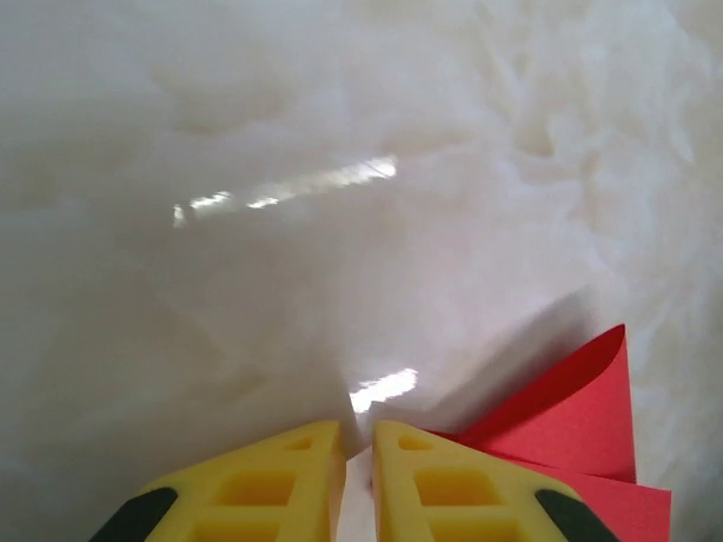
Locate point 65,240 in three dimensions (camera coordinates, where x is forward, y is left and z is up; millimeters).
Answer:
(64, 42, 4)

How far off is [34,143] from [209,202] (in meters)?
0.024

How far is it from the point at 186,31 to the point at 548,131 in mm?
83

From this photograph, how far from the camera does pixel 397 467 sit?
0.231 feet

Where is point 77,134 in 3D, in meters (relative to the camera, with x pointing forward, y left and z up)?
(0.063, 0.039, 0.019)

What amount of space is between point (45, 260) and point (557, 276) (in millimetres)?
112

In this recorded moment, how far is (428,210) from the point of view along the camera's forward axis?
0.096m

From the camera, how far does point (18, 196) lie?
0.198ft

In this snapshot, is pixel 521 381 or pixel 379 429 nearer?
pixel 379 429

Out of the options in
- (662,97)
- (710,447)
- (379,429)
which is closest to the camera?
(379,429)

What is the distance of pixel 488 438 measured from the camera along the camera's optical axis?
10.1 centimetres

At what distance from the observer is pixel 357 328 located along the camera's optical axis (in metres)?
0.092

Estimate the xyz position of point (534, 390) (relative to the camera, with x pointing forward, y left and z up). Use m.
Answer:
(0.113, -0.042, -0.029)

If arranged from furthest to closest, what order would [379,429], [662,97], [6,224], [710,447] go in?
[710,447], [662,97], [379,429], [6,224]

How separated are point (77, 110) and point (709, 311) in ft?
0.667

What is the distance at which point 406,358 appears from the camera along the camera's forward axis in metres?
0.100

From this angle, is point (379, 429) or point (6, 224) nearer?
point (6, 224)

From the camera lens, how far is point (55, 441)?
67 millimetres

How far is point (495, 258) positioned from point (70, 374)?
87mm

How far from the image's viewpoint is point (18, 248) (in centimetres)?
6.1

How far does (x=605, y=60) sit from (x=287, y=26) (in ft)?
0.287

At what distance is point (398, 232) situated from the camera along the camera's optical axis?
0.093 metres

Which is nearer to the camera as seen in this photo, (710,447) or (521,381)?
(521,381)
